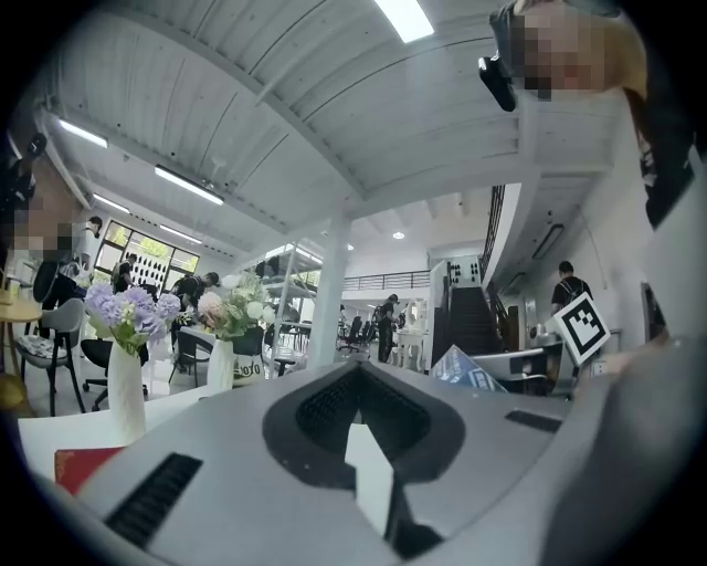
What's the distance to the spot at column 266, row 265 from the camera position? 7.0 feet.
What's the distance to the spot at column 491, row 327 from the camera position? 11.9 feet.
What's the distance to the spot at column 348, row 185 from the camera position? 6.2 feet.
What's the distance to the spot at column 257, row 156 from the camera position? 5.4 feet.
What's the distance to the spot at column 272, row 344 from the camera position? 5.2 feet.
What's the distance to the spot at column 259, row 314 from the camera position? 1.2 feet.
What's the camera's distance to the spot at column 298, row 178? 6.8 feet.
